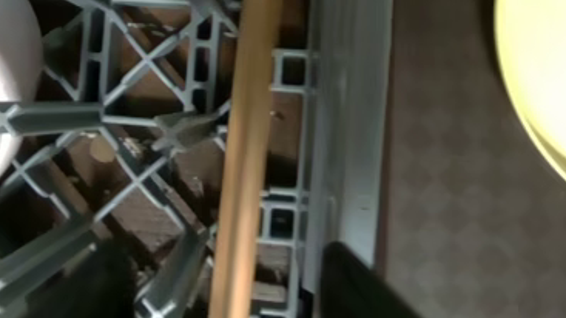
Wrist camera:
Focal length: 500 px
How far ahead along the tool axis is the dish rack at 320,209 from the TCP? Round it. Roughly 7 centimetres.
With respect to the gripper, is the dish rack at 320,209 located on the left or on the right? Right.
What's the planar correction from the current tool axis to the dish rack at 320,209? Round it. Right by 3 centimetres and down by 5 centimetres.
